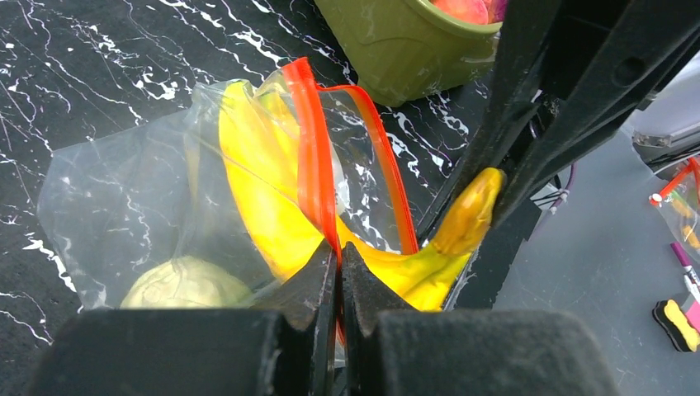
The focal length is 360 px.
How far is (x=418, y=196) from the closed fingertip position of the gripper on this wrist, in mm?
321

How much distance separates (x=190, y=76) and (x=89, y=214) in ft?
0.599

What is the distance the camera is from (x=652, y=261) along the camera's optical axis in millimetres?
580

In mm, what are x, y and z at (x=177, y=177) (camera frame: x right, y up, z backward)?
(-152, 22, -325)

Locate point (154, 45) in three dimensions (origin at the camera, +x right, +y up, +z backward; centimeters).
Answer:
(-21.3, 17.6, -39.9)

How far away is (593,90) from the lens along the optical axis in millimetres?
127

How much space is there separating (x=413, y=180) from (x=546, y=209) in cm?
22.6

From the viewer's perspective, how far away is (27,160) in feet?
1.046

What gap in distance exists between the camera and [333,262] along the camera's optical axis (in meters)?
0.116

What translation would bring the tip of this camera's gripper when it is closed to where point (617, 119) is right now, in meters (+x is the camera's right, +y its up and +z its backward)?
(0.128, 0.057, -0.013)

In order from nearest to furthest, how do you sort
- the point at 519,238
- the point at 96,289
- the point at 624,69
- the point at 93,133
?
the point at 624,69 → the point at 96,289 → the point at 93,133 → the point at 519,238

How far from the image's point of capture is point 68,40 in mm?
368

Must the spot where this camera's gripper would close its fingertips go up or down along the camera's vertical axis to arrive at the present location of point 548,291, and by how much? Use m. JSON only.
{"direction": "down", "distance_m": 0.103}

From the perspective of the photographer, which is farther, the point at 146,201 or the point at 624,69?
the point at 146,201

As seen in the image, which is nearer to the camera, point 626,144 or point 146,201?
point 146,201

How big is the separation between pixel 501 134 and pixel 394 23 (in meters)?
0.252

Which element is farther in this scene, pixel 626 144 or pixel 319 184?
pixel 626 144

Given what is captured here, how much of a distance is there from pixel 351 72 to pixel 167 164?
0.272 meters

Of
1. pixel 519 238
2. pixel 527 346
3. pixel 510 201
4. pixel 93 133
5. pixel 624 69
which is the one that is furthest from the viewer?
pixel 519 238

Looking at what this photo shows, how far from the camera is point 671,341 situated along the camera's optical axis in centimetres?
53.2

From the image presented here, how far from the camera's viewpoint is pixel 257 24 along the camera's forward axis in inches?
18.03

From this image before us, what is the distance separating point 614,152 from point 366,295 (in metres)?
0.748

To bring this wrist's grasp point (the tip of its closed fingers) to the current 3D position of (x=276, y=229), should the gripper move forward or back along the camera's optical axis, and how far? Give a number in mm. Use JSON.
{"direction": "forward", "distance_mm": 30}

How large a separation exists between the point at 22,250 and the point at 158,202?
0.369 ft

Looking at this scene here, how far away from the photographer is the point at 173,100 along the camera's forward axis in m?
0.386

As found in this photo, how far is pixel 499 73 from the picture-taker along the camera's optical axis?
0.144m

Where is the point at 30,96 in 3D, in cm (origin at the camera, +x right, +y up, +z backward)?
(-29.9, 10.0, -33.7)
